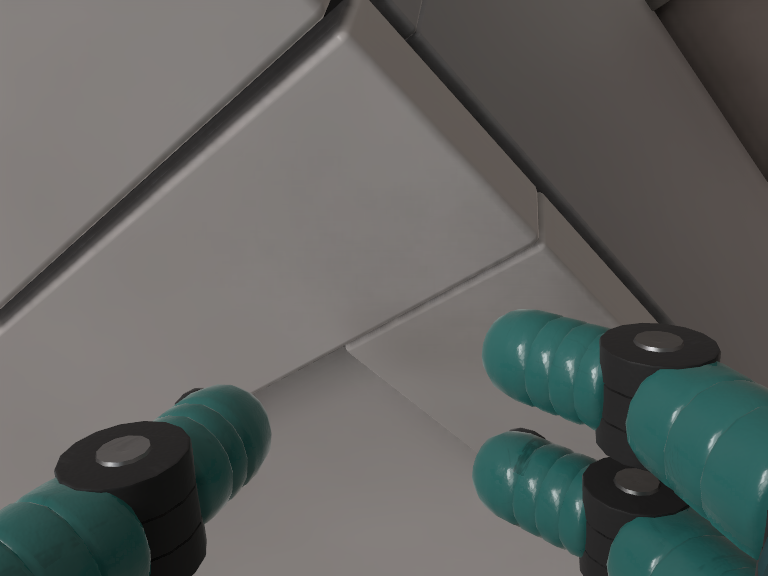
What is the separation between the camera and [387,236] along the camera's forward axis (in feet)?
0.492

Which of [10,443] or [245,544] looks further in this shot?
[245,544]

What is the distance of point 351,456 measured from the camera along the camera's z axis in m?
0.226

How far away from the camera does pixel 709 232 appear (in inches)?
10.86

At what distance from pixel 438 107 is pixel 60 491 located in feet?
0.295

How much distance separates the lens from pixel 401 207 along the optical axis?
0.144 m

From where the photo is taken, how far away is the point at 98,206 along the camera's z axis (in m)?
0.154

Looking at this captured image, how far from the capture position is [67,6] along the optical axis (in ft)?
0.403

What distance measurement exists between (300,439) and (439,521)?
61 mm

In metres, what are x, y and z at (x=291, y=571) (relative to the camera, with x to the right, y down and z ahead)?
(-0.037, 0.114, 0.292)

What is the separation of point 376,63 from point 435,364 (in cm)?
7.9

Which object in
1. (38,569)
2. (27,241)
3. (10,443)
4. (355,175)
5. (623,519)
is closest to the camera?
(38,569)

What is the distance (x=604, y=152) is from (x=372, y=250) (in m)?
0.091

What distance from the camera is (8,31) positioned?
12.8 cm

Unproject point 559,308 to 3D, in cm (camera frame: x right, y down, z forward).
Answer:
(3.8, 0.4, 15.8)

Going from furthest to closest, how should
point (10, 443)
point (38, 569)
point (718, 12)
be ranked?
point (718, 12), point (10, 443), point (38, 569)

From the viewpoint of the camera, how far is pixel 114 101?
135 mm

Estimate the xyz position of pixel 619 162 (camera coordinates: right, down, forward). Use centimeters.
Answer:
(7.0, -3.7, 21.7)

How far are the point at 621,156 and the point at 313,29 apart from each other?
121 millimetres

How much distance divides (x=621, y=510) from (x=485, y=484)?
26mm

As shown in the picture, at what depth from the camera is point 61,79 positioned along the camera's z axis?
0.437 ft

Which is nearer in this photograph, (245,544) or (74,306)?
(74,306)

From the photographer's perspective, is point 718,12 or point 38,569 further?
point 718,12
